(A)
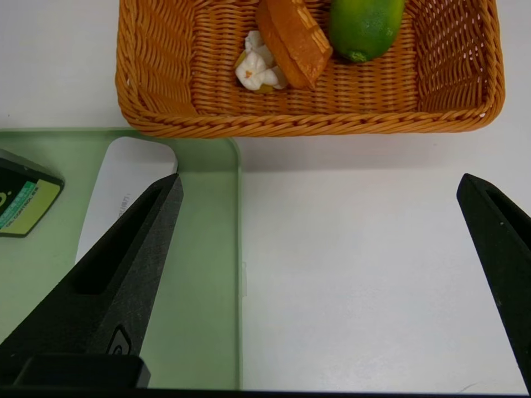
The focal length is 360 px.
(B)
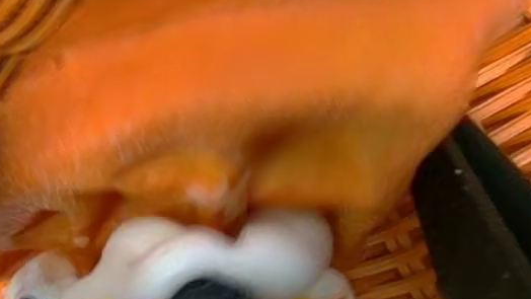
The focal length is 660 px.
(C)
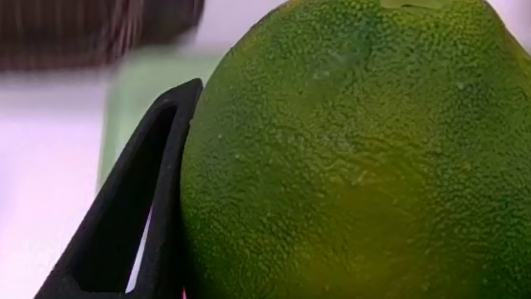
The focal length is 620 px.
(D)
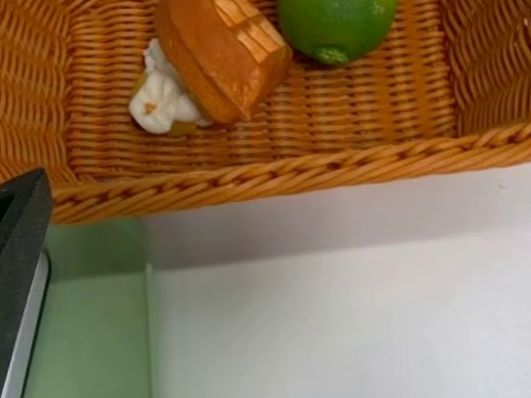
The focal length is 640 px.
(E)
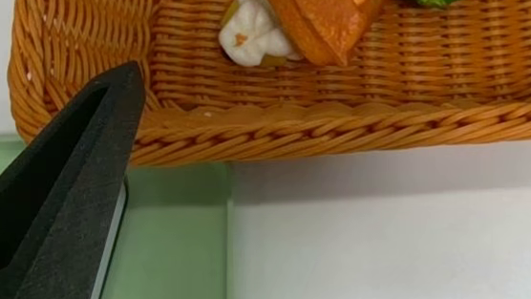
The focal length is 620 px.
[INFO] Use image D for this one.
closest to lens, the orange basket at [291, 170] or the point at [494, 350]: The orange basket at [291, 170].
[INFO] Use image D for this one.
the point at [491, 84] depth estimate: 32.7 cm.
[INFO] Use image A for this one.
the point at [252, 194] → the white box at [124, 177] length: 11.3 cm.
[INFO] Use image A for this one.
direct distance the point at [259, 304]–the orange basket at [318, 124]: 16.9 cm.
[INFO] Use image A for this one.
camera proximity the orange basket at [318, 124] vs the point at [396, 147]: The orange basket at [318, 124].
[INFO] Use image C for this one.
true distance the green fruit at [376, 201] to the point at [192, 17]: 34.8 cm.
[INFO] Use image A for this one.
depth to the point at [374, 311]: 32.3 cm.
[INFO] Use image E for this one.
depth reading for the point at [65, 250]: 8.7 cm.
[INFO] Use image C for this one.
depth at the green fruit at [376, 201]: 8.0 cm.
